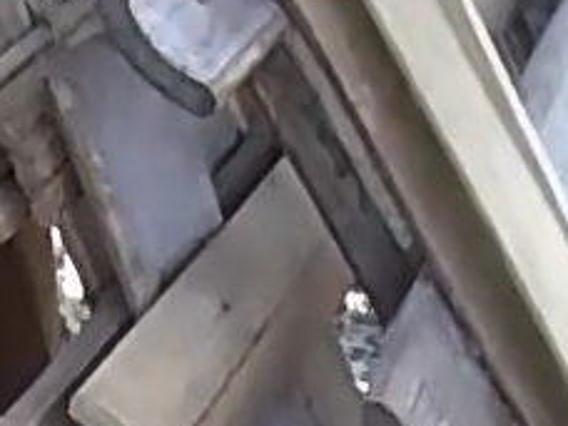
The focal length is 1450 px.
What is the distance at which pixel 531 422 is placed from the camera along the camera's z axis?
42.5cm

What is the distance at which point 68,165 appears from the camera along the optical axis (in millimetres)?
407

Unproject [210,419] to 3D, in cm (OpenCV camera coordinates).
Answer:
(-2.0, 5.6, 39.1)

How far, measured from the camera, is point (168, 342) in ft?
1.287

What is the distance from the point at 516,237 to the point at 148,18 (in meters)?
0.119

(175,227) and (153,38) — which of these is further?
(175,227)

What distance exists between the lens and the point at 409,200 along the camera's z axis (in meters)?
0.408

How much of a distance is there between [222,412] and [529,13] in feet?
1.266

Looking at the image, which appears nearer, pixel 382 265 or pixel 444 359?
pixel 444 359

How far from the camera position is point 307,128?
426 millimetres

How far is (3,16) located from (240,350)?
0.120m

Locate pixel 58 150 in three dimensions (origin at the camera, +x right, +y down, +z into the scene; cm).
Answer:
(-6.4, -1.8, 40.6)

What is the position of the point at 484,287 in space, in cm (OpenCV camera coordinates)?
(5.5, 2.1, 40.9)

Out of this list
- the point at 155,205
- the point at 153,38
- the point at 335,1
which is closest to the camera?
the point at 153,38

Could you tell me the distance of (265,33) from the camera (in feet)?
1.232

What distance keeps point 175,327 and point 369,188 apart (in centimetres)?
8.0

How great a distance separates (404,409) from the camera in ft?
1.200

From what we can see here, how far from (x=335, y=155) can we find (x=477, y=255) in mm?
56

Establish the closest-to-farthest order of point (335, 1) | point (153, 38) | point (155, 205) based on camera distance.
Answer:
point (153, 38) < point (335, 1) < point (155, 205)

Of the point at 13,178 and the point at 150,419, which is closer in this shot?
the point at 150,419

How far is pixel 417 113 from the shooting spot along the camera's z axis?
39.0cm

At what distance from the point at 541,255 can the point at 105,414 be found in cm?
12.4

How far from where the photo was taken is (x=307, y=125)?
0.427 m
